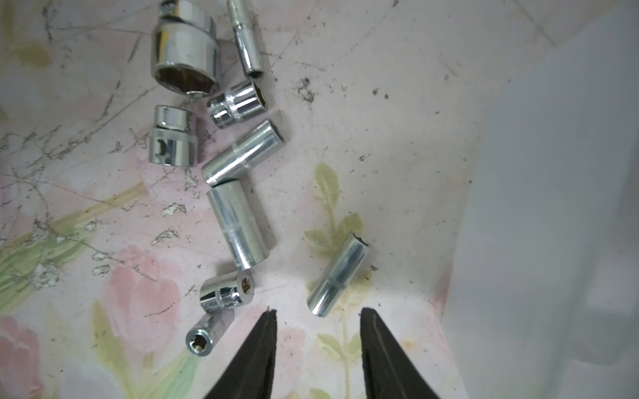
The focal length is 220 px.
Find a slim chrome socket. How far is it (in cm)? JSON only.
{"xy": [227, 198], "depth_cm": 12.4}
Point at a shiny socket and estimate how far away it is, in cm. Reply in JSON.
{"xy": [338, 275], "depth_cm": 12.9}
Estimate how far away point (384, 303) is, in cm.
13.7
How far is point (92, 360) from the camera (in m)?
0.169
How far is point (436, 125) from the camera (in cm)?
12.2
